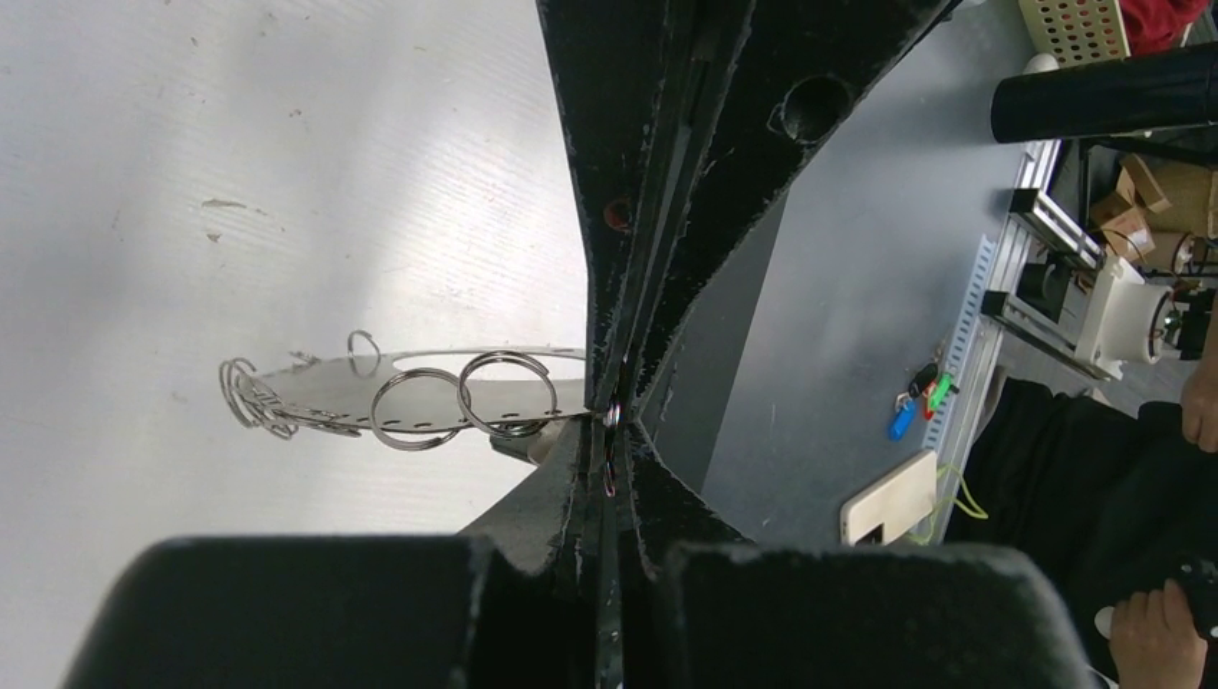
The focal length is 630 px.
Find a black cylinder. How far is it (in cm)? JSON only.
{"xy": [1135, 94], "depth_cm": 57.9}
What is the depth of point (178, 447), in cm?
29.8
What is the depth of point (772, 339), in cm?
52.9
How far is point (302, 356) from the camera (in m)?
0.323
